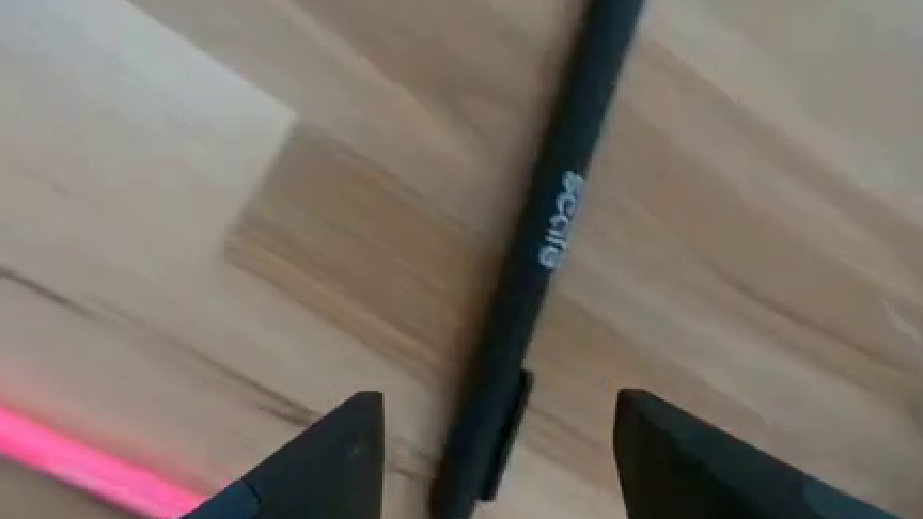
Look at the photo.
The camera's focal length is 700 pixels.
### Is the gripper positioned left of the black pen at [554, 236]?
Yes

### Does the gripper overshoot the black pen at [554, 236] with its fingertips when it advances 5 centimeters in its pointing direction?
Yes

